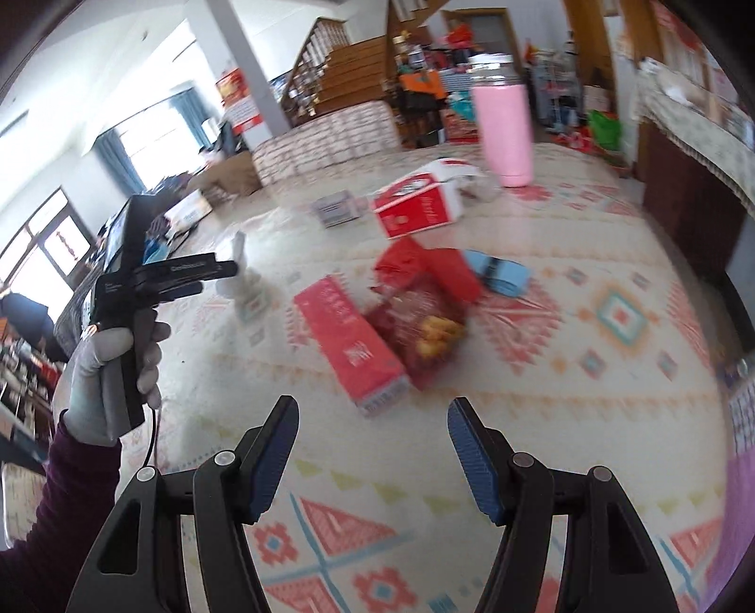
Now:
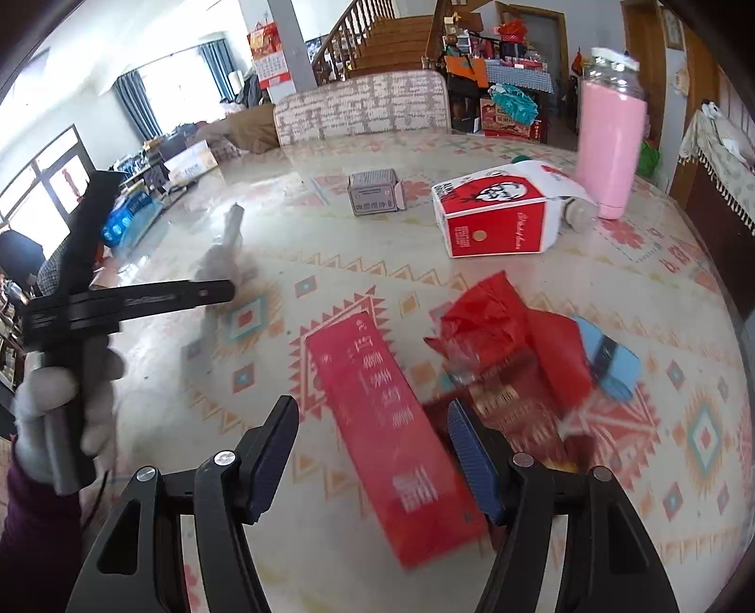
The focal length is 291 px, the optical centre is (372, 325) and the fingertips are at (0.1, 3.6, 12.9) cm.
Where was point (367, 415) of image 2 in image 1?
[329, 324]
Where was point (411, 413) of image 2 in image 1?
[355, 317]
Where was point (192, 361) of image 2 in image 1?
[218, 340]
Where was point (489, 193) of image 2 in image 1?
[403, 190]
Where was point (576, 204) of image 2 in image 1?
[472, 181]
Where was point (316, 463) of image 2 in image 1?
[305, 370]
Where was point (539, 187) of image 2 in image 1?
[436, 177]
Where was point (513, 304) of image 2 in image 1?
[415, 250]
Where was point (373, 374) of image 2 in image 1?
[333, 303]
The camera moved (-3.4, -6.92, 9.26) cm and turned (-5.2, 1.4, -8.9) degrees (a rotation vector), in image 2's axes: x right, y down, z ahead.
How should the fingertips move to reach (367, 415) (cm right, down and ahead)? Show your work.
Same point in image 1: (329, 324)
Lens distortion: small
Corrected for the turn = (329, 324) rotated by (5.2, -1.4, 8.9) degrees = (324, 290)
Disparity in y = 290 - 415 = -125 px
Pixels from centre = 290 - 325 = -35 px
Depth = (focal length * move down - pixels from centre * move ahead) / disparity = (291 * (-6.92) - (-35) * 9.26) / (-125) = (-2013.72 - (-324.1)) / (-125) = -1689.62 / (-125) = 13.5 cm
Right of the camera = (x - centre x) * depth / focal length = (367 - 372) * 13.5 / 291 = -0.2 cm
Down from the camera = (y - centre y) * depth / focal length = (415 - 325) * 13.5 / 291 = 4.2 cm
Offset = (right, down, depth) - fingertips = (-0.2, 4.2, 13.5) - (0.1, 3.6, 12.9) = (-0.3, 0.6, 0.6) cm
If I closed now, would that point be between the fingertips? yes
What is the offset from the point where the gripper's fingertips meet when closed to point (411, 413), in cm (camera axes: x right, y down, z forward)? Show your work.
Same point in image 1: (355, 317)
Lens distortion: small
Corrected for the turn = (355, 317) rotated by (5.2, -1.4, 8.9) degrees = (351, 287)
Disparity in y = 287 - 413 = -126 px
Pixels from centre = 287 - 325 = -38 px
Depth = (focal length * move down - pixels from centre * move ahead) / disparity = (291 * (-6.92) - (-38) * 9.26) / (-126) = (-2013.72 - (-351.88)) / (-126) = -1661.84 / (-126) = 13.2 cm
Right of the camera: about 1.9 cm
Down from the camera: about 4.2 cm
Offset = (right, down, depth) - fingertips = (1.9, 4.2, 13.2) - (0.1, 3.6, 12.9) = (1.8, 0.6, 0.3) cm
If I closed now, would that point be between the fingertips? yes
